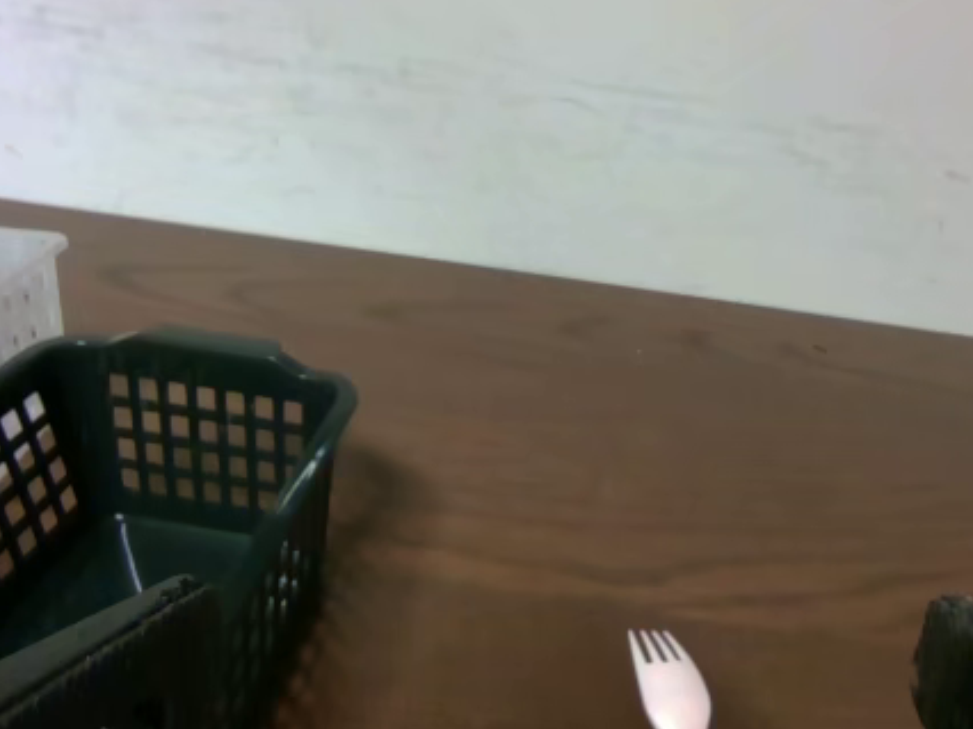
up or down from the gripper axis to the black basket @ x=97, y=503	down
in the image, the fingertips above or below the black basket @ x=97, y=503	below
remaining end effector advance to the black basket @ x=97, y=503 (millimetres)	190
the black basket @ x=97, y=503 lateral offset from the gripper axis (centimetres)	left: 20.1
